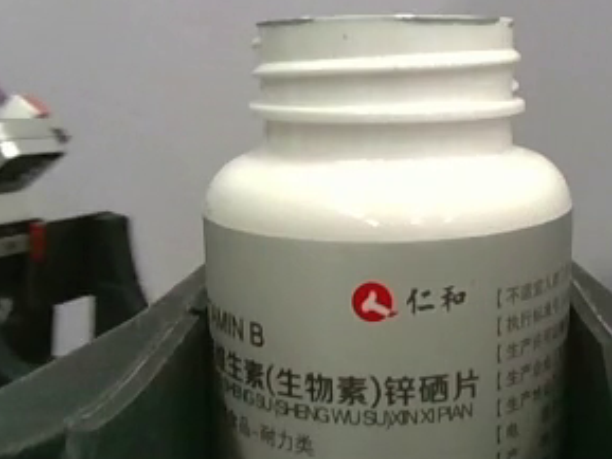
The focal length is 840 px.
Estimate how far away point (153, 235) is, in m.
0.912
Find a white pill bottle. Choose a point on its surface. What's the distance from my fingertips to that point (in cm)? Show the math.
Where the fingertips would meet: at (395, 268), depth ≈ 14.9 cm
White pill bottle: at (390, 242), depth ≈ 9.2 cm
Ahead = object depth − fingertip depth = 9.2 − 14.9 = -5.7 cm
Right of the fingertips ≈ 0.0 cm
Down from the fingertips ≈ -1.0 cm
Straight-line distance = √(ahead² + right² + down²) = √((-5.7)² + 0.0² + (-1.0)²) = 5.8 cm
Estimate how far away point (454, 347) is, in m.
0.095
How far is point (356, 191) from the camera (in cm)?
9.4
